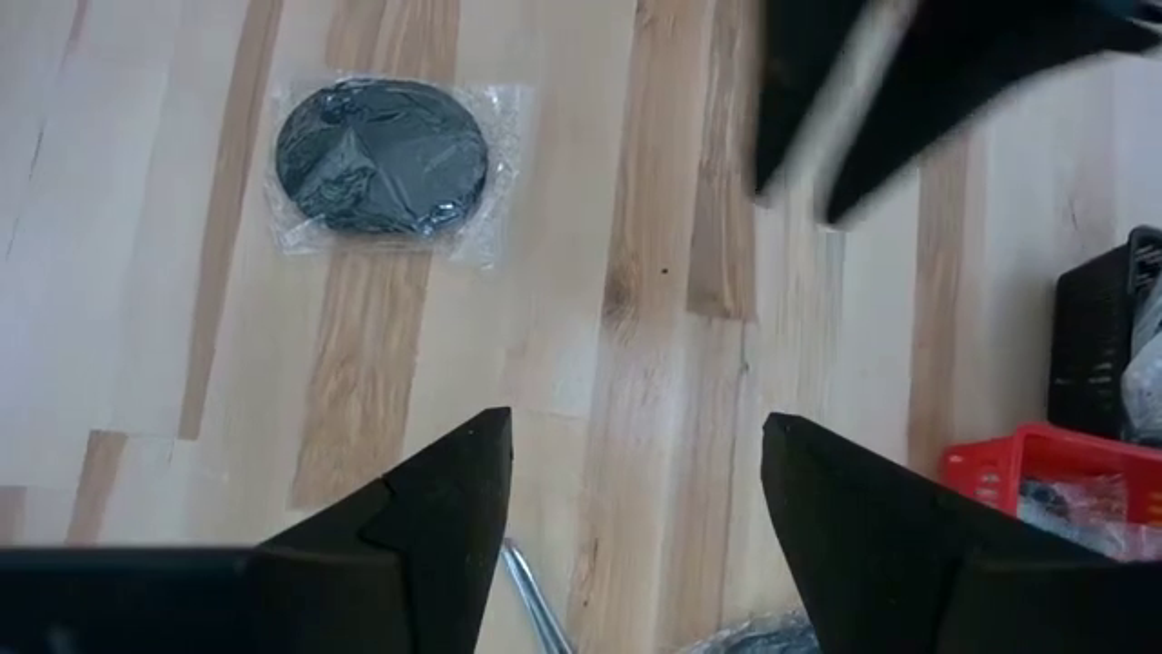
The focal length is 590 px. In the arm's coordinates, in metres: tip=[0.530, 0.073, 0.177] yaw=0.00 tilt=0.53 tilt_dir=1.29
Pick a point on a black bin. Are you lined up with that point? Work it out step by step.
Black bin: pixel (1102, 289)
Spot straight below the gripper: (546, 422)
Offset right in the picture ≈ 0.287 m
Offset up in the picture ≈ 0.068 m
Picture right, in the arm's axes = (cos(yaw), sin(yaw)) = (cos(0.00), sin(0.00)) = (1.000, 0.000)
Picture up, in the arm's axes = (-sin(yaw), cos(yaw)) = (0.000, 1.000)
Move = offset right × picture right + offset up × picture up = 0.287 × (1.000, 0.000) + 0.068 × (0.000, 1.000) = (0.287, 0.068) m
Goal = tip + move = (0.530, 0.073) + (0.287, 0.068) = (0.817, 0.141) m
Length of the move = √(0.287² + 0.068²) = 0.295 m
Lined up (within 0.02 m)? 0.295 ≥ 0.02, so no
